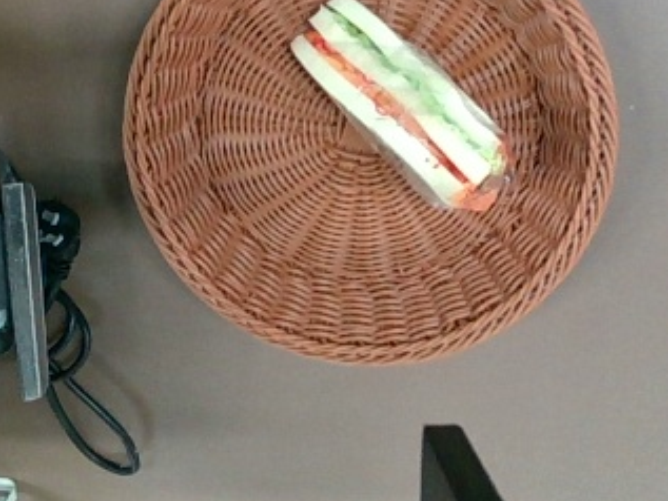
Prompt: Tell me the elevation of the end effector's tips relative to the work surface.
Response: around 389 millimetres

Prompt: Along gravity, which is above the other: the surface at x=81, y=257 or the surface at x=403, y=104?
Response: the surface at x=403, y=104

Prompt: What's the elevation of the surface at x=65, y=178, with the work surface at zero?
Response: around 0 millimetres

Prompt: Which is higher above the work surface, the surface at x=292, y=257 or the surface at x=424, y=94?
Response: the surface at x=424, y=94

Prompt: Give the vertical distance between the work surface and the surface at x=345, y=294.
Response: around 25 millimetres

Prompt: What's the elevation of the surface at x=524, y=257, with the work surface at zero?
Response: around 36 millimetres

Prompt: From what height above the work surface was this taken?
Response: around 526 millimetres

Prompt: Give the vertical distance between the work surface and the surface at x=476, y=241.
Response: around 16 millimetres

